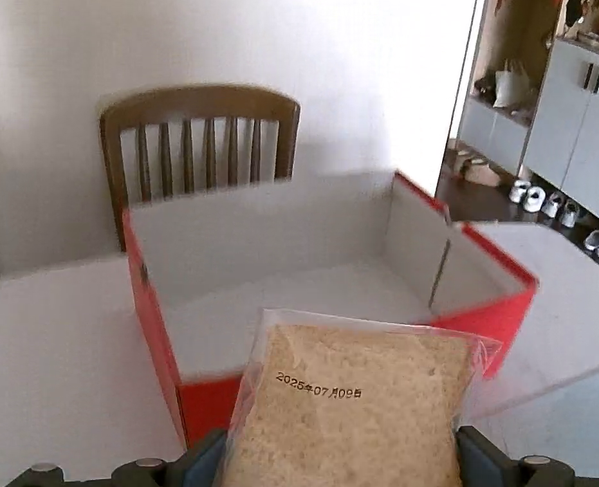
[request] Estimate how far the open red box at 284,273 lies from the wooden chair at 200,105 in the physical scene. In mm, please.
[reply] About 688 mm.
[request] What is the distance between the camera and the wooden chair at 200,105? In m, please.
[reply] Approximately 1.054 m.
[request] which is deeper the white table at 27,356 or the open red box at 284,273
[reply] It's the open red box.
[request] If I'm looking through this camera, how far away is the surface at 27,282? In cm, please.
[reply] It's roughly 47.0 cm from the lens.
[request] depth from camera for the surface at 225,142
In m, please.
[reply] 1.131 m, roughly.
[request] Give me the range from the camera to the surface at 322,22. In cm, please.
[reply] About 106.8 cm from the camera.
